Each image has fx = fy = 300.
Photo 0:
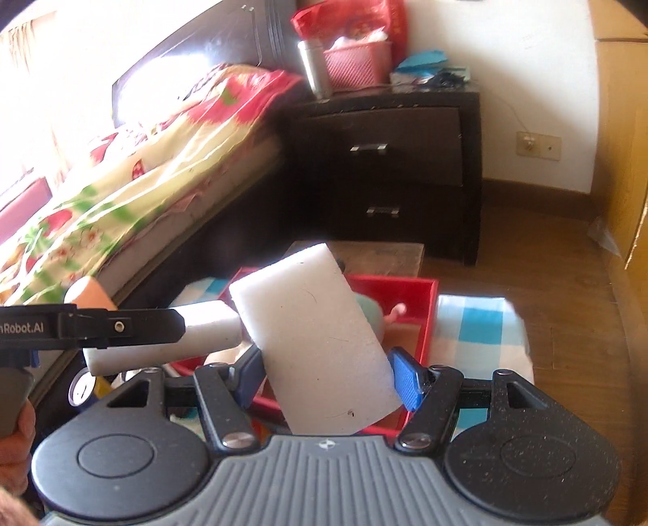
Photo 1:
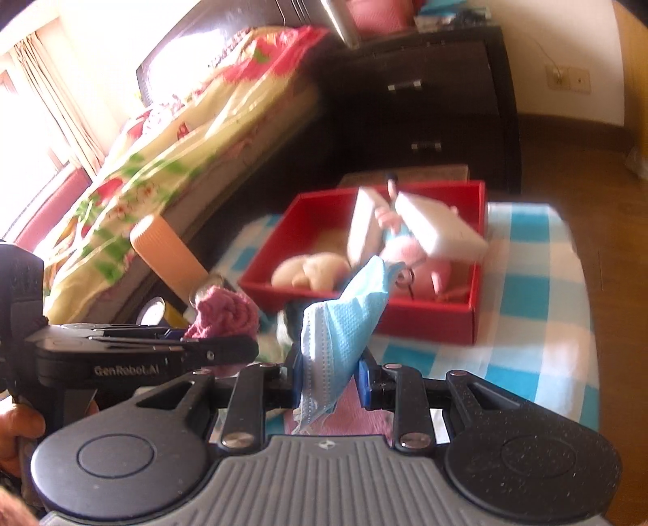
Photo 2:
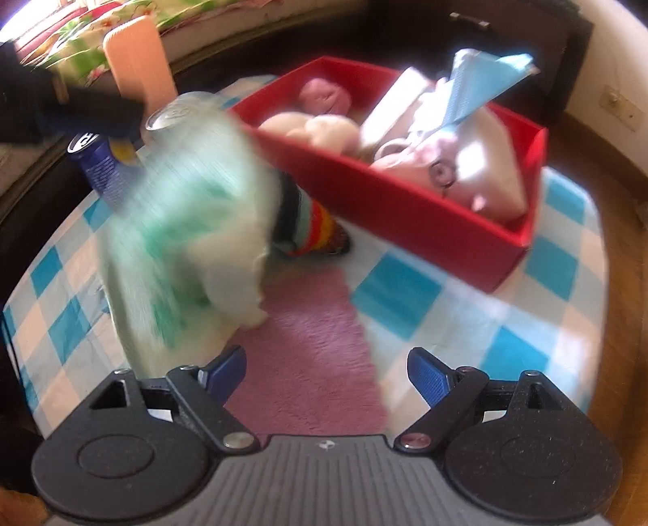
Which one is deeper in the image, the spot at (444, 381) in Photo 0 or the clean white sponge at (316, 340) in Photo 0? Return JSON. {"value": "clean white sponge at (316, 340) in Photo 0"}
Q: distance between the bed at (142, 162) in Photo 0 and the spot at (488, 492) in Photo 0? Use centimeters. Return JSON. {"value_cm": 86.8}
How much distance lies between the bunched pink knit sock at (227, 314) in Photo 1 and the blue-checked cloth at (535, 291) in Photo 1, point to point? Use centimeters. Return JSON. {"value_cm": 29.6}
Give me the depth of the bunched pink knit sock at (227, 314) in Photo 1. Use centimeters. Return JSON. {"value_cm": 18.8}
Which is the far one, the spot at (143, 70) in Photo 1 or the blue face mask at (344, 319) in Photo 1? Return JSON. {"value": "spot at (143, 70) in Photo 1"}
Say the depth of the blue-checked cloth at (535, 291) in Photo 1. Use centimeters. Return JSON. {"value_cm": 26.6}
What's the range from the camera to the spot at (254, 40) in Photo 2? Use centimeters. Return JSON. {"value_cm": 41.2}
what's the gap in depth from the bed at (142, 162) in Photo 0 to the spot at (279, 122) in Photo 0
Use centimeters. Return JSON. {"value_cm": 10.1}
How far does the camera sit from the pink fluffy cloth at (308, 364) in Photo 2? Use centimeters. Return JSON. {"value_cm": 19.5}
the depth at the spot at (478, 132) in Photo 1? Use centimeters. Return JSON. {"value_cm": 62.5}
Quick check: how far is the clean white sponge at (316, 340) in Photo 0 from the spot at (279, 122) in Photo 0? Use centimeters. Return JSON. {"value_cm": 78.2}
